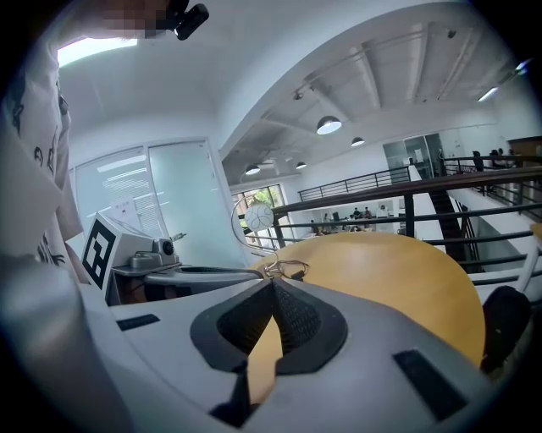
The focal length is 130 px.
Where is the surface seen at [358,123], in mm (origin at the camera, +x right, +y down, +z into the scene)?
(3517, -3737, 3954)

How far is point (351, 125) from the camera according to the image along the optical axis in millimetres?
4153

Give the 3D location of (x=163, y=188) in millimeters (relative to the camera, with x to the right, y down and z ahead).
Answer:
(-1437, -361, 1368)

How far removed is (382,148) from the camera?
13.209 feet

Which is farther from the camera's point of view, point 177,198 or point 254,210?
point 177,198

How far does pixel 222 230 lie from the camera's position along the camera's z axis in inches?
73.60

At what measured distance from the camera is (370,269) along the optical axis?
0.416m

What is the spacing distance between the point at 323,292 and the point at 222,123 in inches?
93.07

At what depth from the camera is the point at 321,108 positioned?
3.259 metres

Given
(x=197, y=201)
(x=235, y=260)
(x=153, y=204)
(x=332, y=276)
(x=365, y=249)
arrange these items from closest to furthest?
(x=332, y=276) < (x=365, y=249) < (x=153, y=204) < (x=197, y=201) < (x=235, y=260)

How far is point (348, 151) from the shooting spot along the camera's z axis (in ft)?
16.683

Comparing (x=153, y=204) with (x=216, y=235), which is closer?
(x=153, y=204)

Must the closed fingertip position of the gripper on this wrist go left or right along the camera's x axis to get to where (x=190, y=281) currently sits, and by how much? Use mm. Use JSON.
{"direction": "left", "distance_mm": 59}

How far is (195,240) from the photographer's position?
1.601 m

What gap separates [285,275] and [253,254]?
1716 mm

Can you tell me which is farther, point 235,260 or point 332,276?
point 235,260

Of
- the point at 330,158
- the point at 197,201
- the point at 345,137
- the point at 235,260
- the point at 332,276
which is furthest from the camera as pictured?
the point at 330,158

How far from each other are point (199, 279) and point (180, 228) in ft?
5.980

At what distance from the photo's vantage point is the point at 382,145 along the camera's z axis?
3.978m

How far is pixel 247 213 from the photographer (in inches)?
21.38

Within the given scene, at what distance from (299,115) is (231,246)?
14.300 ft

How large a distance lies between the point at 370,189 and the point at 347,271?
24.63 inches

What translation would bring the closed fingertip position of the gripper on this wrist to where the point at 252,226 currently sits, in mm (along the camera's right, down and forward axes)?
(-75, -7, 431)

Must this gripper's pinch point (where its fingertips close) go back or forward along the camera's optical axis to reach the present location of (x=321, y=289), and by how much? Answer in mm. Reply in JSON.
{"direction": "back", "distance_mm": 25}

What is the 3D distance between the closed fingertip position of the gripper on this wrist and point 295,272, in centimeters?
51.8

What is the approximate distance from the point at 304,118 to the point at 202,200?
13.981 ft

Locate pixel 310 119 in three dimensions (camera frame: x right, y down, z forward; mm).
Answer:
(1350, -3394, 3805)
